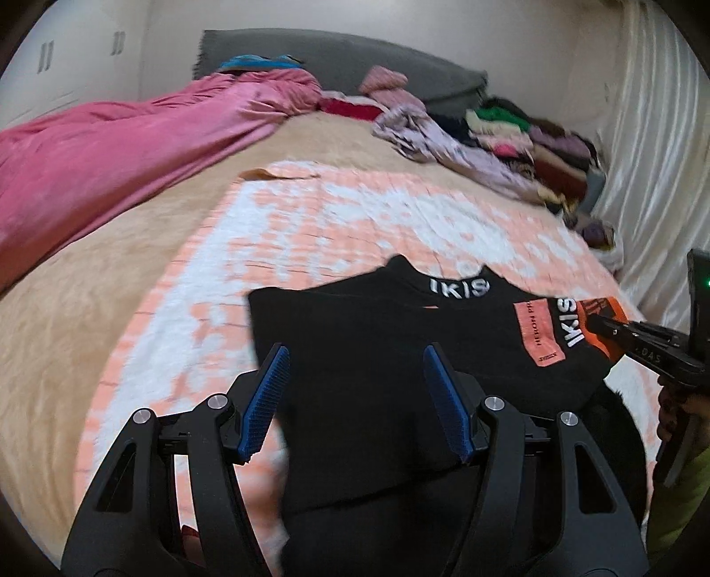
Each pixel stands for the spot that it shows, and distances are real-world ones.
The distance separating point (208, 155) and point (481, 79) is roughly 81.9 inches.
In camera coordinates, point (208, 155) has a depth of 19.3 inches.
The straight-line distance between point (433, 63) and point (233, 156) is 71.5 inches.
